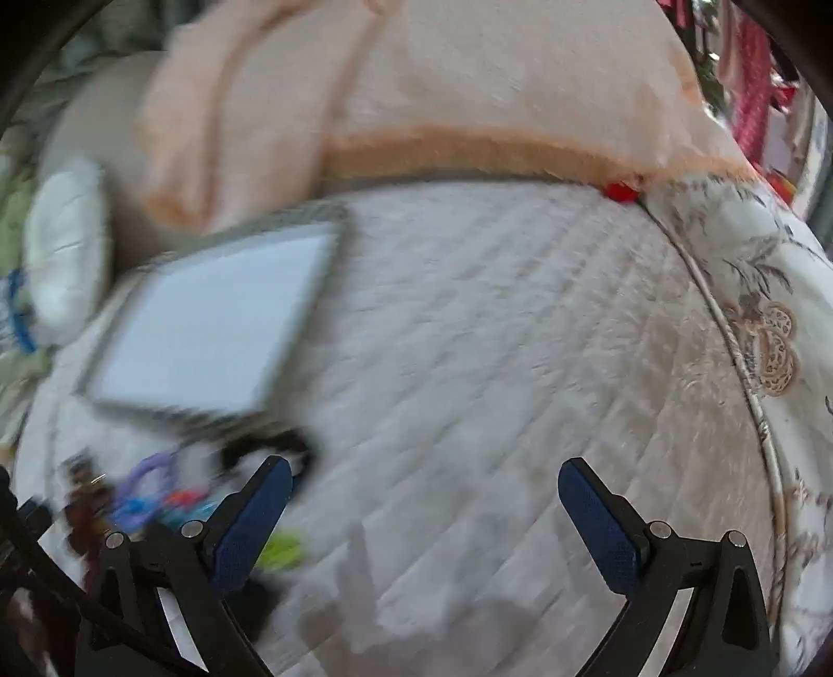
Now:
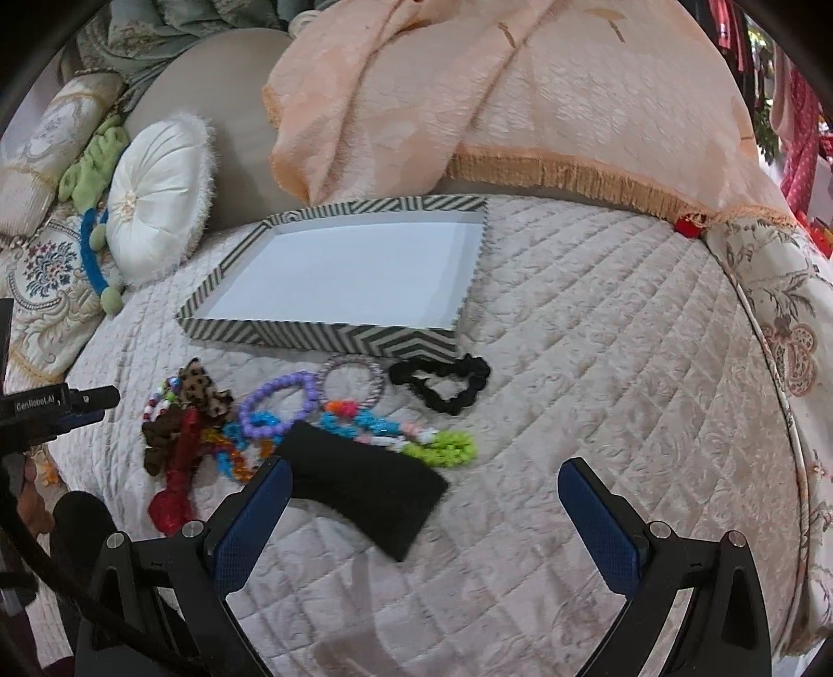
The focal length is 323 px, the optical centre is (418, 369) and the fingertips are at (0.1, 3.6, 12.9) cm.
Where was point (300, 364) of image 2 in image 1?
[160, 442]
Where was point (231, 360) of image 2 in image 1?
[117, 437]
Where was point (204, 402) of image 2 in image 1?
[87, 494]
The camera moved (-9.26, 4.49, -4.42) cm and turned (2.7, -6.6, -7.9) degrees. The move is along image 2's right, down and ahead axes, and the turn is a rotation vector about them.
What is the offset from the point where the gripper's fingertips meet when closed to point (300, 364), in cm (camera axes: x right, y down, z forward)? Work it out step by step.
In image 1: (160, 442)
Lens distortion: too large to triangulate
Depth by eye ≈ 26.6 cm
Right of the camera ≈ -10.3 cm
Down from the camera ≈ -0.4 cm
Offset = (right, down, depth) − fingertips = (-10.3, -0.4, 26.6) − (0.1, 3.6, 12.9) = (-10.4, -4.0, 13.7) cm
Between the fingers? no
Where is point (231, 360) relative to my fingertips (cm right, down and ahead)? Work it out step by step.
In image 1: (117, 437)
Lens distortion: too large to triangulate
Depth by eye ≈ 28.6 cm
Right of the camera ≈ -18.8 cm
Down from the camera ≈ -0.9 cm
Offset = (right, down, depth) − fingertips = (-18.8, -0.9, 28.6) − (0.1, 3.6, 12.9) = (-18.9, -4.5, 15.7) cm
Between the fingers? no
